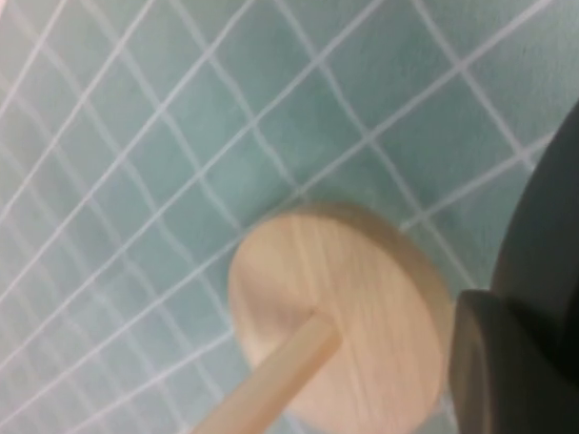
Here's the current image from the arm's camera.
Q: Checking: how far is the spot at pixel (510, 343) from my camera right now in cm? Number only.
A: 9.2
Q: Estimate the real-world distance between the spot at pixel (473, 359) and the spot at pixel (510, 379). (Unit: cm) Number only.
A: 2.3
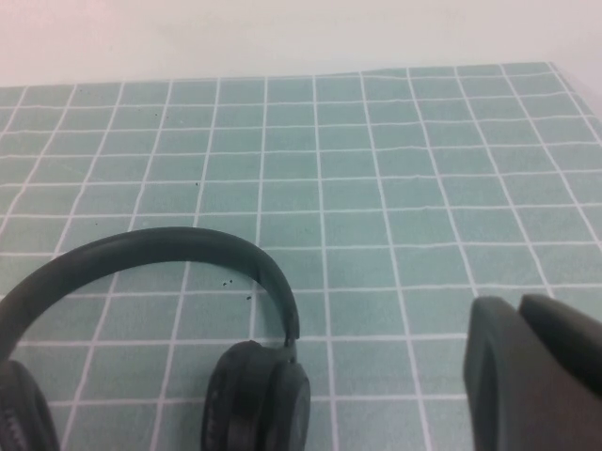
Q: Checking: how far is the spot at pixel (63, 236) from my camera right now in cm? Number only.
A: 47.1
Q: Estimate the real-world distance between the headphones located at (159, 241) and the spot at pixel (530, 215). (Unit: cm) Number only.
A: 30.6
